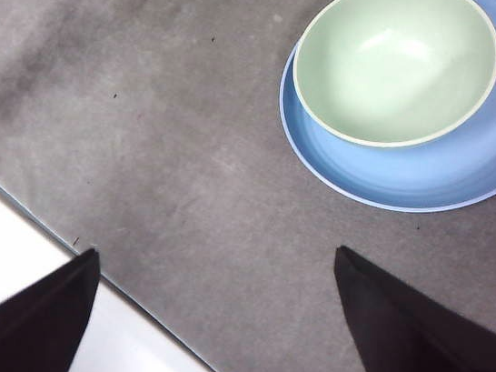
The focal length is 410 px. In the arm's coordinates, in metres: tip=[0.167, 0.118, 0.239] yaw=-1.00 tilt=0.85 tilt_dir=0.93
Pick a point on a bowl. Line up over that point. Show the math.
Bowl: at (396, 59)
Going straight down, the gripper lands at: (323, 311)
Error right in the image ~ 0.083 m
Error up in the image ~ 0.205 m
Image right, in the arm's axes = (cos(yaw), sin(yaw)) = (cos(-1.00), sin(-1.00)) = (0.540, -0.841)
Image up, in the arm's axes = (-sin(yaw), cos(yaw)) = (0.841, 0.540)
Move = error right * image right + error up * image up = 0.083 * (0.540, -0.841) + 0.205 * (0.841, 0.540) = (0.217, 0.041) m
Goal = tip + move = (0.167, 0.118) + (0.217, 0.041) = (0.384, 0.159) m
Distance to move = sqrt(0.217**2 + 0.041**2) = 0.221 m
Lined up before moving (within 0.02 m)? 0.221 >= 0.02, so no
